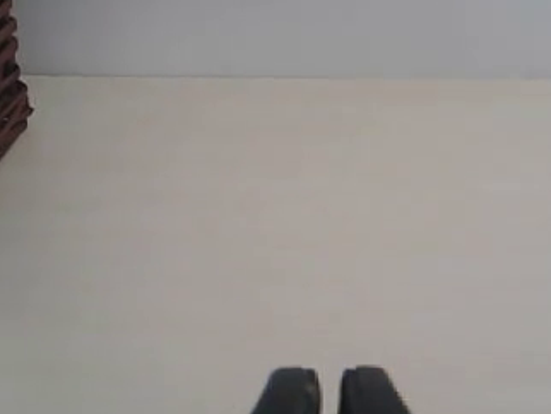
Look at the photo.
lens-to-point [283, 5] distance (inches): 26
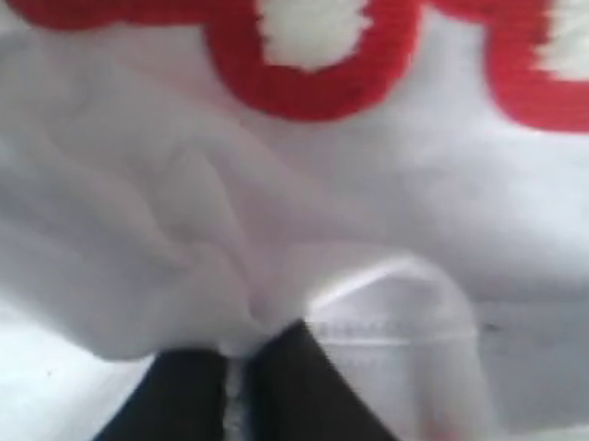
lens-to-point [342, 414] distance (inches): 3
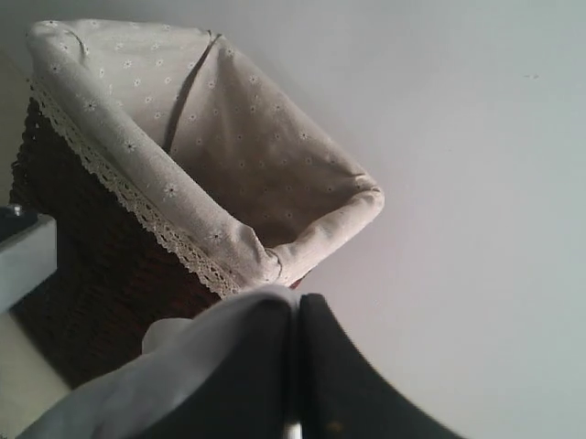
lens-to-point [172, 307] distance (inches): 15
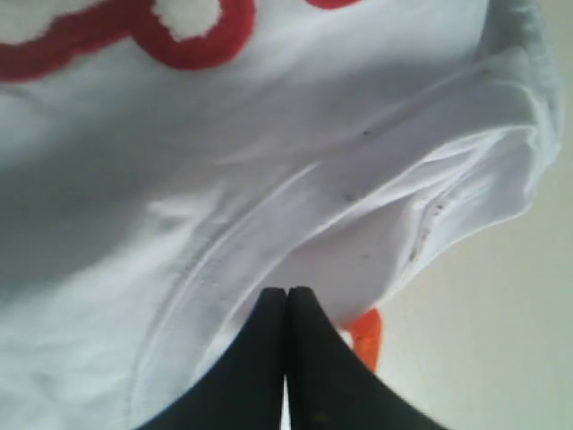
lens-to-point [394, 159] distance (inches): 7
